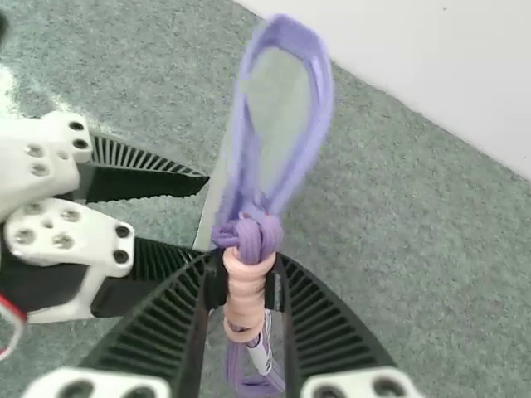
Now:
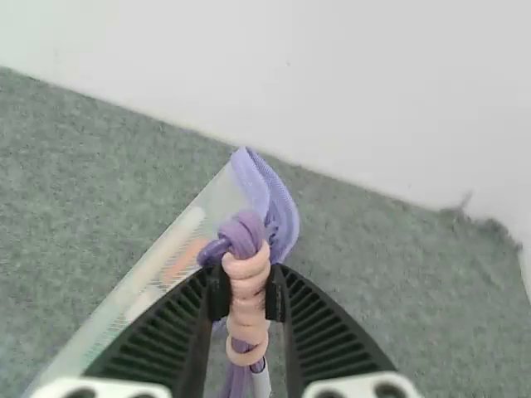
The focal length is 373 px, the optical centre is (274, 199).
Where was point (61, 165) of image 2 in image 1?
[225, 65]
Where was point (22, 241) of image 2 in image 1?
[193, 116]
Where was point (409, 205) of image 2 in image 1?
[519, 176]
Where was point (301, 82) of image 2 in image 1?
[450, 27]
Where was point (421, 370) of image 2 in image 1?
[495, 316]
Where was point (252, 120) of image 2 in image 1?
[389, 59]
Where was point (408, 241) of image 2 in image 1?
[510, 208]
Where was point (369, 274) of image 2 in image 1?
[465, 224]
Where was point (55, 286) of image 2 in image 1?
[212, 155]
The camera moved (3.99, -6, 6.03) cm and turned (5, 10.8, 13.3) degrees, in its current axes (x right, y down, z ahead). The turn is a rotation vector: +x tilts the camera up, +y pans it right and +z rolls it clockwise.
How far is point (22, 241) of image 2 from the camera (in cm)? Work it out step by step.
Same point in image 1: (193, 116)
Lens distortion: small
With the camera's turn undone = (193, 116) rotated by (-5, -10.8, -13.3) degrees = (103, 175)
Parallax in x = 103 - 22 = 81 px
Pixels from centre = 103 - 274 = -171 px
Depth = (focal length * move right - pixels from centre * move ahead) / parallax = (373 * 3.99 - (-171) * 6.03) / 81 = (1488.27 - (-1031.13)) / 81 = 2519.4 / 81 = 31.1 cm
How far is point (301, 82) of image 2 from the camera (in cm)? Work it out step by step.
Same point in image 1: (450, 27)
Lens distortion: small
With the camera's turn undone = (450, 27) rotated by (-5, -10.8, -13.3) degrees = (330, 49)
Parallax in y = 49 - 82 = -33 px
Pixels from centre = 49 - 199 = -150 px
Depth = (focal length * move down - pixels from centre * move ahead) / parallax = (373 * (-6) - (-150) * 6.03) / (-33) = (-2238 - (-904.5)) / (-33) = -1333.5 / (-33) = 40.4 cm
